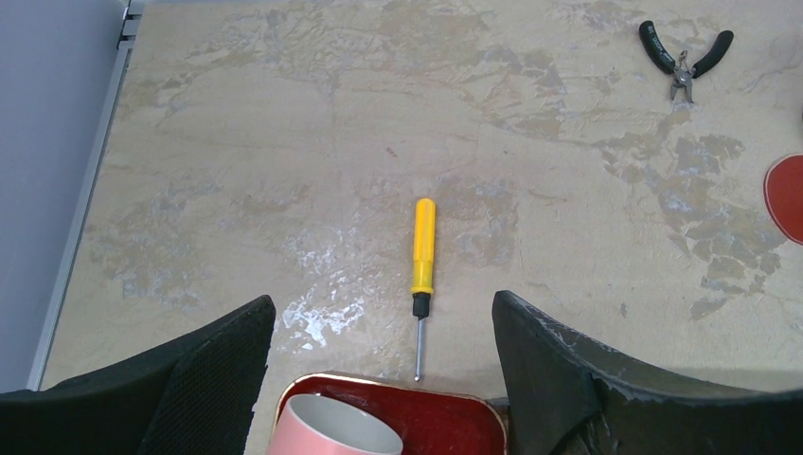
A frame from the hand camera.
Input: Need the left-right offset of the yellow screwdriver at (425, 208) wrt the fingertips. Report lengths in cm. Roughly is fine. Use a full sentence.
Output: Relative to the jaws, the side-to-side position of the yellow screwdriver at (425, 208) is 2 centimeters right.
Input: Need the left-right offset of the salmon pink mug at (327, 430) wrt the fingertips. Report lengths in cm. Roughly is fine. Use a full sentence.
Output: Relative to the jaws, the side-to-side position of the salmon pink mug at (327, 430) is 4 centimeters left.
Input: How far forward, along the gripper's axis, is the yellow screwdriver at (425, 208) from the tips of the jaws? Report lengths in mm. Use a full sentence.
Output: The remaining forward travel before the fingers are even with the yellow screwdriver at (425, 208) is 165 millimeters.
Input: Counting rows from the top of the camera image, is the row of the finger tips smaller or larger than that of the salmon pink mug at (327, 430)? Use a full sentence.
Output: The row number is smaller for the finger tips.
